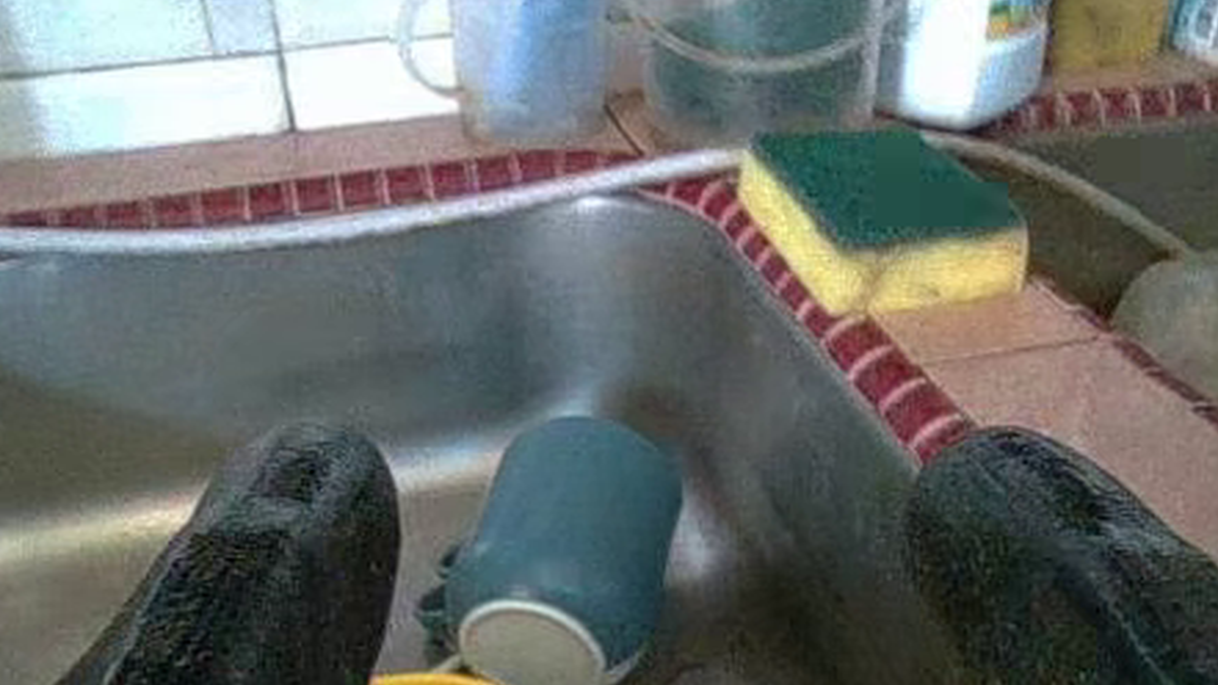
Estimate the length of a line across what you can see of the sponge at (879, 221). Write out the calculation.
Real size: about 8.8 cm
Edge pixels: (760, 229), (1019, 212)
Size in pixels = sqrt((1019 - 760)^2 + (229 - 212)^2) = 260 px
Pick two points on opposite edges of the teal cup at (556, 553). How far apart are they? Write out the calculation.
Real size: about 7.7 cm
Edge pixels: (481, 513), (661, 610)
Size in pixels = sqrt((661 - 481)^2 + (610 - 513)^2) = 204 px
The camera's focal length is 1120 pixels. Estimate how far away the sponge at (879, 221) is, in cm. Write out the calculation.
Depth = focal length * real size / size in pixels = 1120 * 8.8 / 260 = 37.9 cm
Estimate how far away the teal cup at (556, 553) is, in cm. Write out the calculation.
Depth = focal length * real size / size in pixels = 1120 * 7.7 / 204 = 42.3 cm
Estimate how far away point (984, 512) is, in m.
0.093
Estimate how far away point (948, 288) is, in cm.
36.3
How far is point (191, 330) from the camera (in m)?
0.466
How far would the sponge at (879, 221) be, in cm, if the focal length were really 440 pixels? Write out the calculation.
Depth = focal length * real size / size in pixels = 440 * 8.8 / 260 = 14.9 cm
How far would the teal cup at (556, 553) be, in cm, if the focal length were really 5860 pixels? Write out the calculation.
Depth = focal length * real size / size in pixels = 5860 * 7.7 / 204 = 221.2 cm
